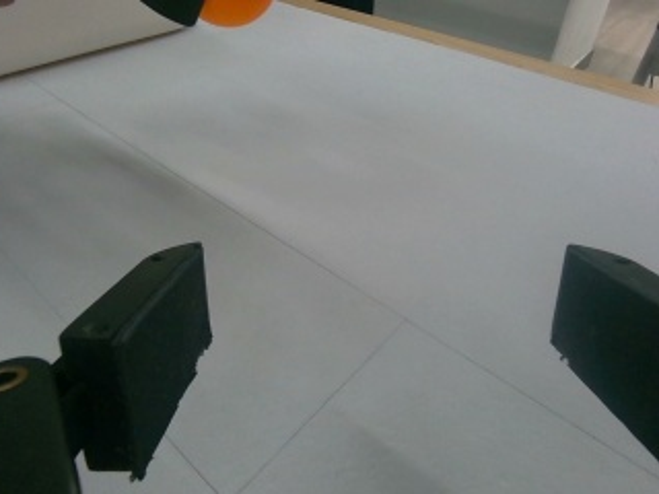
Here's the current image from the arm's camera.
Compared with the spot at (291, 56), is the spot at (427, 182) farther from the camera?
No
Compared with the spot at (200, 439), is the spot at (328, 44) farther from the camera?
Yes
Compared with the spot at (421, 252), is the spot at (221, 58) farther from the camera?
Yes
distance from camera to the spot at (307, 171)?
0.264 m
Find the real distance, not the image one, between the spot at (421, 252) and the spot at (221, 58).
0.282 m
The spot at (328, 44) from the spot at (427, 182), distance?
0.233 m
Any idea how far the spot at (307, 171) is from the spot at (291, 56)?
0.185 m
